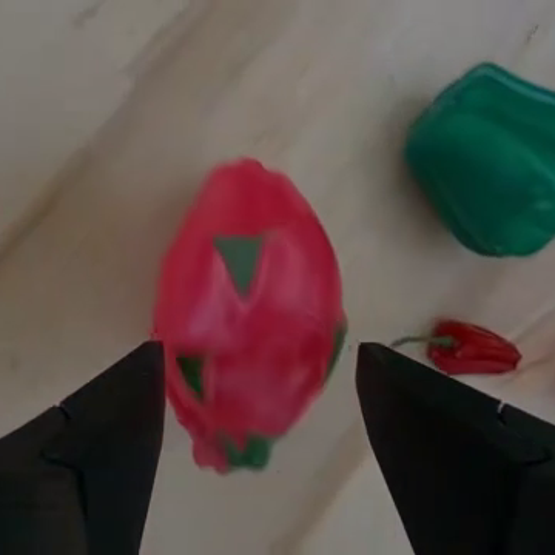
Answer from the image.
With 10 centimetres more along my pointing direction, would I still be short of the chili at (472,347)? (yes/no)

No

Checking alignment with the chili at (472,347): does the arm go left or right?

The answer is right.

The green toy pepper at (514,154) is on the left or the right of the end effector?

My answer: right.

Along the approach direction, how far is the green toy pepper at (514,154) past the fingertips?

About 4.2 centimetres along the axis.

Using the camera on my hand, how far up or down is the green toy pepper at (514,154) from where I point?

4.2 centimetres up relative to the gripper axis.

